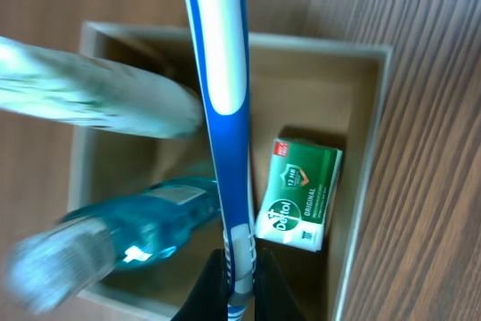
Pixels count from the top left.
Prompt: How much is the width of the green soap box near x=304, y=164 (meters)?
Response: 0.051 meters

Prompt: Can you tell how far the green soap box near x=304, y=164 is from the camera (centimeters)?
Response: 23.3 centimeters

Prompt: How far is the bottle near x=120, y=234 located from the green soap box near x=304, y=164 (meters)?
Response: 0.145 meters

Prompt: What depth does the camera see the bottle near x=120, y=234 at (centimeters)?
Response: 14.7 centimeters

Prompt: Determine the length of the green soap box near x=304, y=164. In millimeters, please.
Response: 85 millimeters

